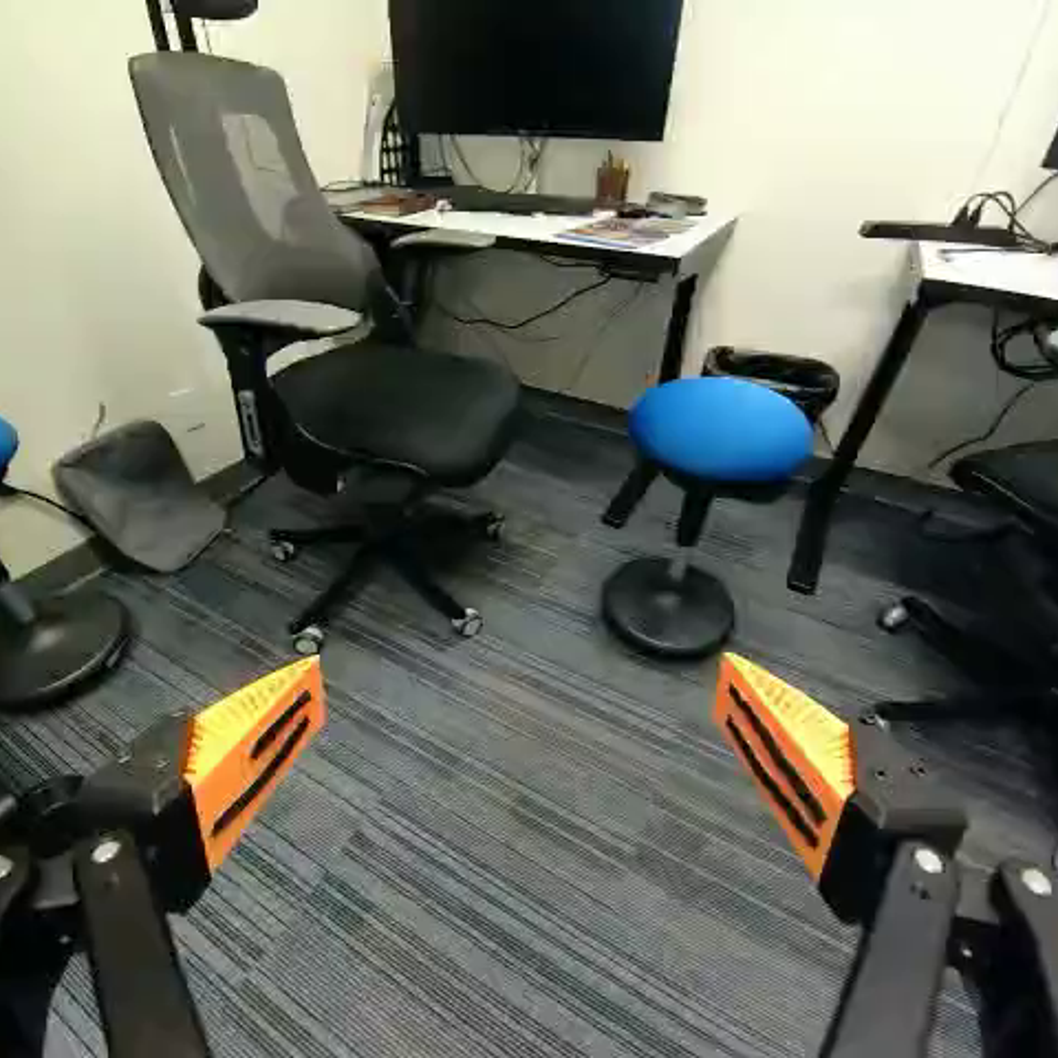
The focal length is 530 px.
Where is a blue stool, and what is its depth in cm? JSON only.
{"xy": [719, 435], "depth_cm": 87.9}
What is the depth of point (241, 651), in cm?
126.6
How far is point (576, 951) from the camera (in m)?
0.817
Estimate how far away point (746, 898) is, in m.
0.874
